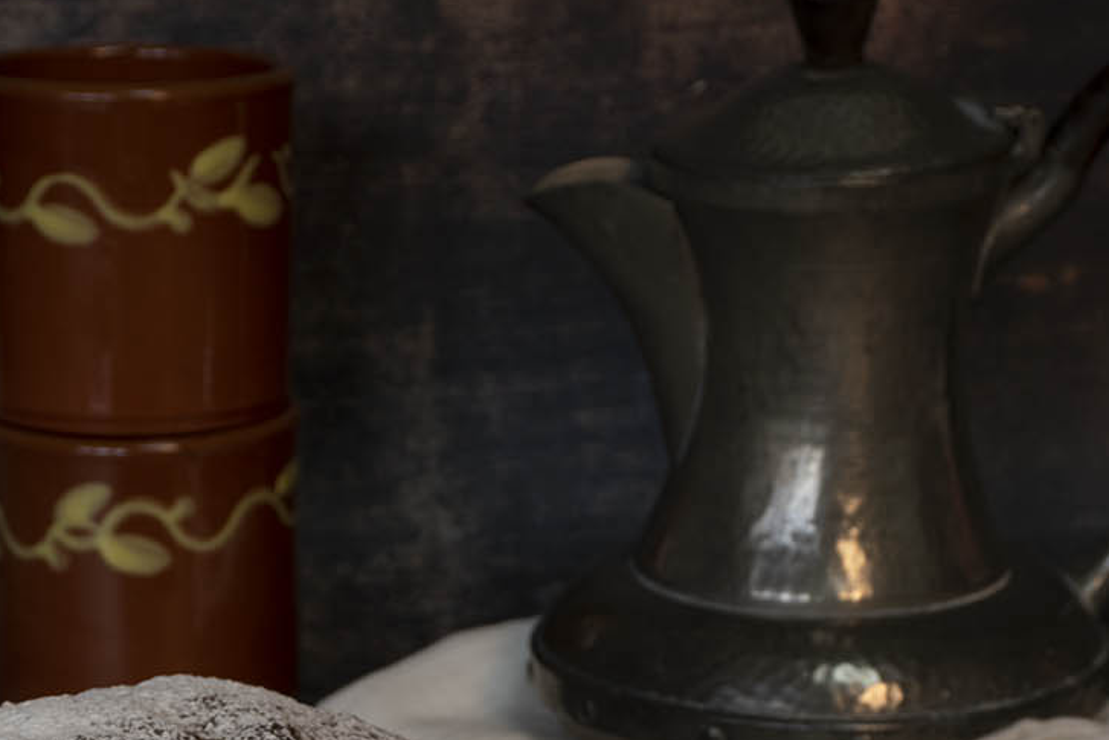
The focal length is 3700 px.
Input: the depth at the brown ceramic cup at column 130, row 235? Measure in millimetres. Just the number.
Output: 904
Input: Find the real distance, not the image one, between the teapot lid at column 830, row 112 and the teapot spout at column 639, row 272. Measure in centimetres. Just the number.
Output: 7
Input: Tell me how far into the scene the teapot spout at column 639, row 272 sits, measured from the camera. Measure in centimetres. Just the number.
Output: 90
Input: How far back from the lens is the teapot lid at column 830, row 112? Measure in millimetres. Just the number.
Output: 865
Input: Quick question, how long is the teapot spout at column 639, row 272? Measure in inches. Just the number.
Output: 3
